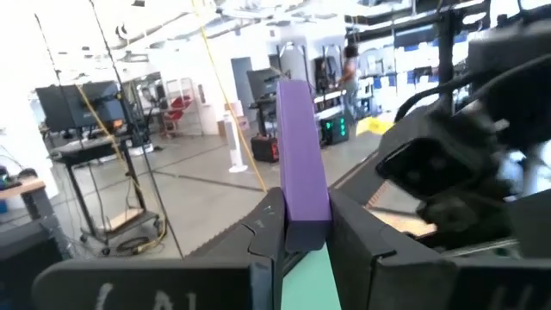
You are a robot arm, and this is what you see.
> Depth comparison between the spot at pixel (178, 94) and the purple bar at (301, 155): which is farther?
The spot at pixel (178, 94), by depth.
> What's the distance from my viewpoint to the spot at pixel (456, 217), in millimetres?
Roughly 181 millimetres from the viewpoint.
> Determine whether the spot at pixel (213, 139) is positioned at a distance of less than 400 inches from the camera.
yes
